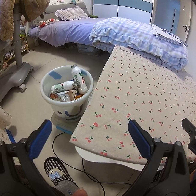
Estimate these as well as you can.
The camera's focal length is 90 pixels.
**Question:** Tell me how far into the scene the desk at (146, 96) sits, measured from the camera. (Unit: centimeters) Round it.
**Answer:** 28 centimeters.

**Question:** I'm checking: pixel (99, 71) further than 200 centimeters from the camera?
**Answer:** No.

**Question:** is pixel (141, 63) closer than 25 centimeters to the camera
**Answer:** No.

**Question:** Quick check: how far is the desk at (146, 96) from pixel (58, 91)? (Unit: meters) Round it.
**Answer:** 0.32 meters.

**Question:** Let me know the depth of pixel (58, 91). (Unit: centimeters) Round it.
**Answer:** 33 centimeters.

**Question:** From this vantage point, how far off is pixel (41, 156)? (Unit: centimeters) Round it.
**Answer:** 37 centimeters.

